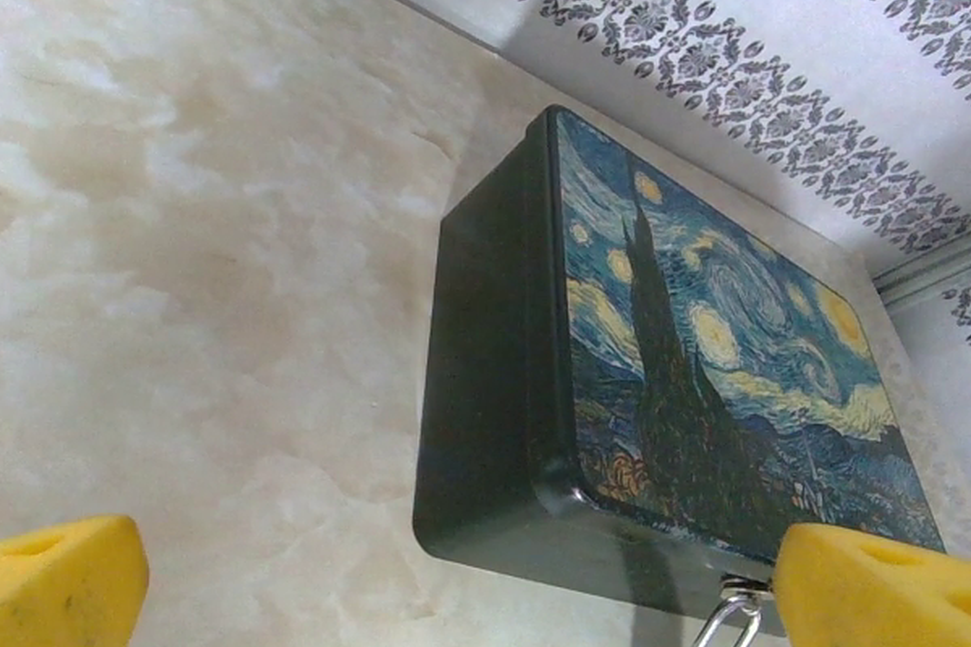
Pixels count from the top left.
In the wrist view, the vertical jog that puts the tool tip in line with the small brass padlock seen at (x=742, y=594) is 127 mm down.
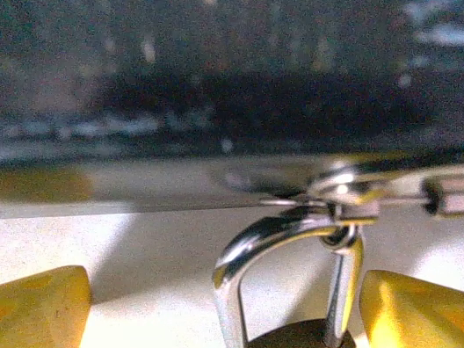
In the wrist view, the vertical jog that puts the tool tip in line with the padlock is 14 mm down.
